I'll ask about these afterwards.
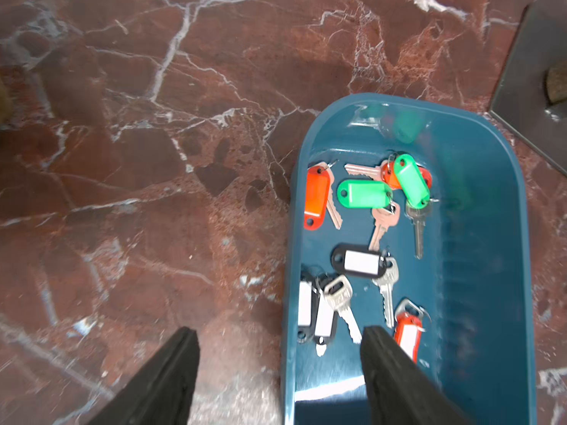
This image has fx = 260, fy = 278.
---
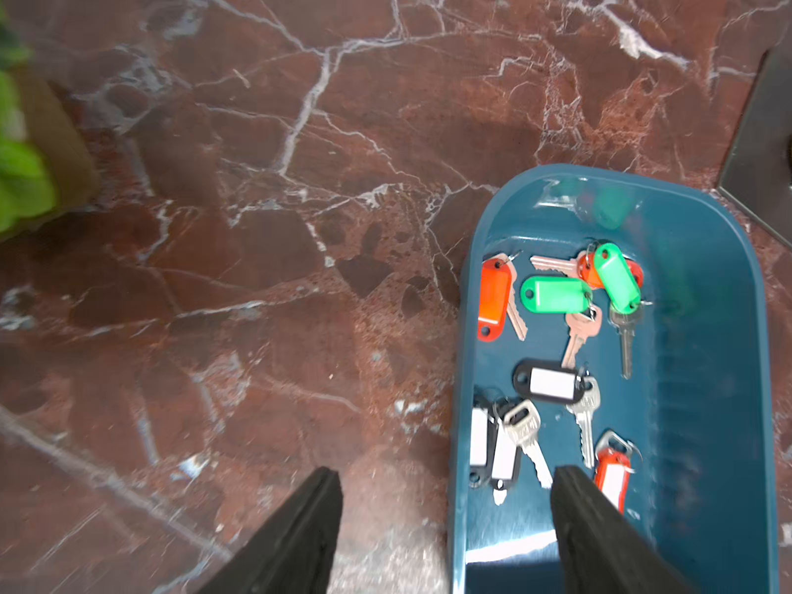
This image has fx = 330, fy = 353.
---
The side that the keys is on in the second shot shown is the right.
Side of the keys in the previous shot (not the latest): right.
